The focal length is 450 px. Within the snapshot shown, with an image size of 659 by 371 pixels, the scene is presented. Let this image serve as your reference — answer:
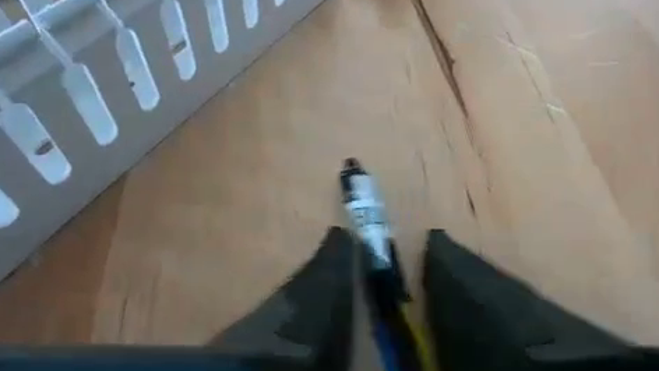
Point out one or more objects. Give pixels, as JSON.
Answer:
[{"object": "cables", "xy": [376, 248]}, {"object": "white comb-toothed rail", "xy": [63, 88]}]

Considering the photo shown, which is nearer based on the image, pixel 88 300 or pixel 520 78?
pixel 88 300

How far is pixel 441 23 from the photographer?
0.551 ft

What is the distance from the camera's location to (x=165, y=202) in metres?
0.127

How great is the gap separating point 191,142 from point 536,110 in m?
0.108

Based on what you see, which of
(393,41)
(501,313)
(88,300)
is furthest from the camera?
(393,41)

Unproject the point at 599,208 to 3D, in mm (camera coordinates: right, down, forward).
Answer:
(73, 6, 119)

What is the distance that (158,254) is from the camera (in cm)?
11.9

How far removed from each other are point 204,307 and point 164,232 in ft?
0.083

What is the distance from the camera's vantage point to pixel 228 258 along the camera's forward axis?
0.384ft

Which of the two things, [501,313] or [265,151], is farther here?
[265,151]

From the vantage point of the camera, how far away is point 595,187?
0.123 m

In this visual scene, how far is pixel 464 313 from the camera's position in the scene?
0.077 meters

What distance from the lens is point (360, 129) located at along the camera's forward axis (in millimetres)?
140

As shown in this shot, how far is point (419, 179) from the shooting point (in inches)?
5.02

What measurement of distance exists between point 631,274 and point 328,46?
11.7cm

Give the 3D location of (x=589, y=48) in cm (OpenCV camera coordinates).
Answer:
(9.3, -4.9, 15.6)
